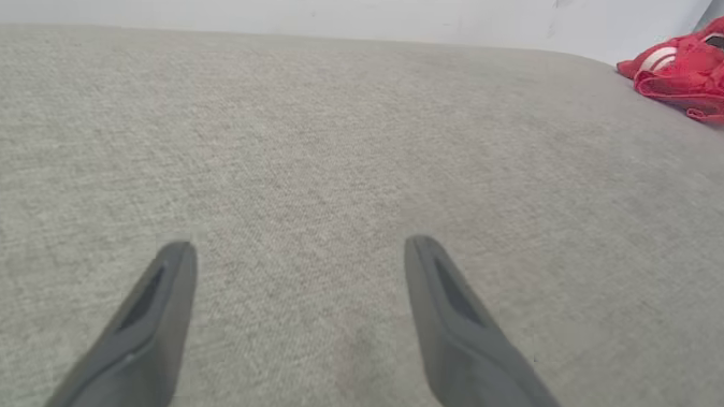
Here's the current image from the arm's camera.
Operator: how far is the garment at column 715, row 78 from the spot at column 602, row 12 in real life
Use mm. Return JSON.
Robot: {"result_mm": 462}
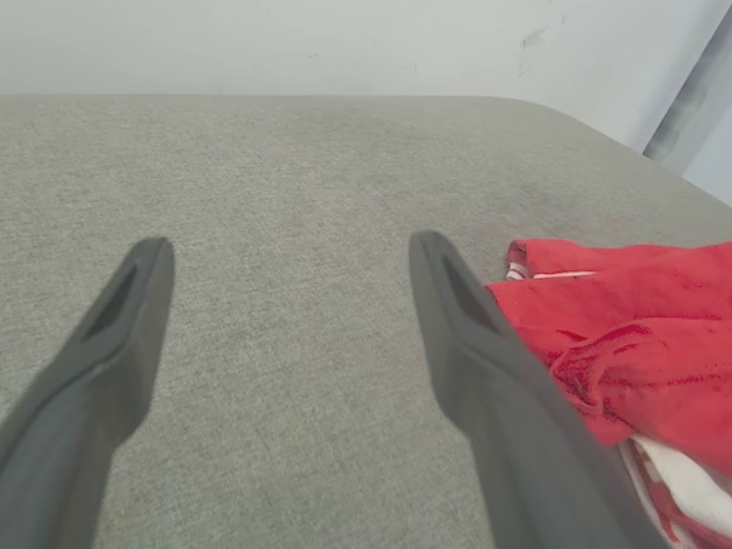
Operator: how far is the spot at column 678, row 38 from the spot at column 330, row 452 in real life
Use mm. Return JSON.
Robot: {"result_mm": 1212}
